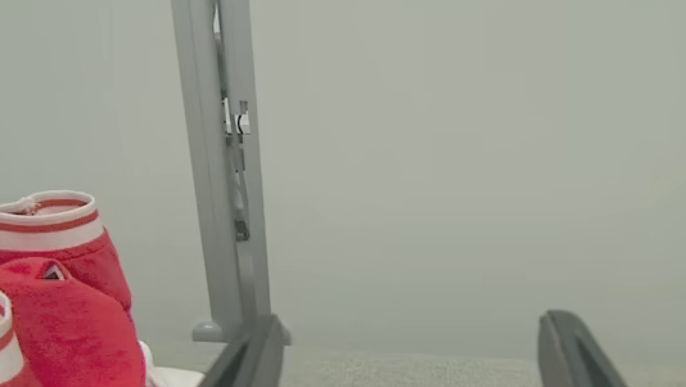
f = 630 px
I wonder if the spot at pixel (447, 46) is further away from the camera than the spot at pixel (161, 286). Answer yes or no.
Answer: No
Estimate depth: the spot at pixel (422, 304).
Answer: About 70.9 cm
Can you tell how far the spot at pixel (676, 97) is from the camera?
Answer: About 58.8 cm
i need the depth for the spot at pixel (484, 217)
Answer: About 66.3 cm
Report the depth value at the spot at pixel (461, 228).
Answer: About 67.2 cm
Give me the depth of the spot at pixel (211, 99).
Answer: About 67.8 cm
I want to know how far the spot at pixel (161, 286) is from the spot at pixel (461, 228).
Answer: About 35.1 cm
